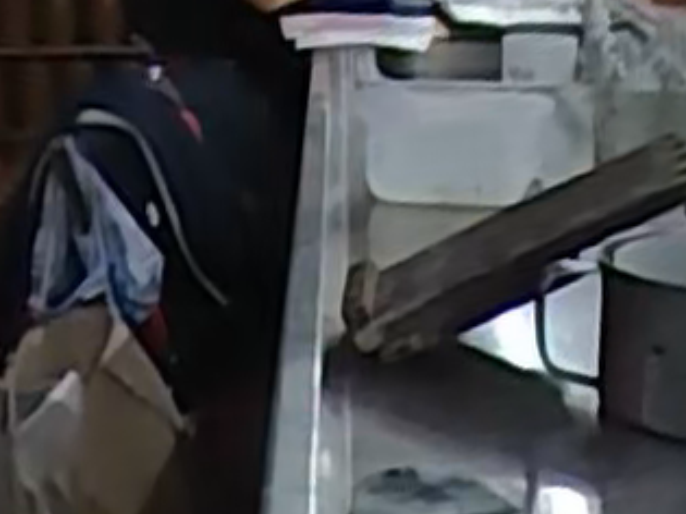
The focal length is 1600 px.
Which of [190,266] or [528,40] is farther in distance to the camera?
[528,40]

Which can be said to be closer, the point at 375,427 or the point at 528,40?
the point at 375,427

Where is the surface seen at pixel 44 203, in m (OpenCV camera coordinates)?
(-0.245, -0.044, 1.320)

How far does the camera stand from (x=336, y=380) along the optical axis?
981mm

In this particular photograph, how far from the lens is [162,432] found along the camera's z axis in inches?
52.41

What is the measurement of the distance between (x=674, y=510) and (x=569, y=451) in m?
0.10

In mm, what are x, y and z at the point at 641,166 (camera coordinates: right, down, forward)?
(195, -59, 1040)

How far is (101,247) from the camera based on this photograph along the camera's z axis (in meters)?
1.32

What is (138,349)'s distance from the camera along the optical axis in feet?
4.36

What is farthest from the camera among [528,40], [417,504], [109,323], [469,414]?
[528,40]

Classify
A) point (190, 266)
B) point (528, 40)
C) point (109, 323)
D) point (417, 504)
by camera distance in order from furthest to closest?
1. point (528, 40)
2. point (190, 266)
3. point (109, 323)
4. point (417, 504)

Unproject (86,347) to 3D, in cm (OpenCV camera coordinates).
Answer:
(-21.4, 7.5, 133.9)

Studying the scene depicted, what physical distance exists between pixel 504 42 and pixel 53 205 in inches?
46.04

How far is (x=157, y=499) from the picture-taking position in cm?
134.2

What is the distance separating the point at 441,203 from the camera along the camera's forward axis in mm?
1428

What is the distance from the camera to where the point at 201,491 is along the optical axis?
4.400 ft

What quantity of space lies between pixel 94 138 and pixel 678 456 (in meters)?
0.74

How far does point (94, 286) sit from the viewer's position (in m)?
1.31

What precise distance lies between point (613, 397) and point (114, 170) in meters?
0.66

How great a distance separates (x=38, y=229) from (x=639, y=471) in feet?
2.13

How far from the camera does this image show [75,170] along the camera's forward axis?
1.30m

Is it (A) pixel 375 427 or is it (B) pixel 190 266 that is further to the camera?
(B) pixel 190 266

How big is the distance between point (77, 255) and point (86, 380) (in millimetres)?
103
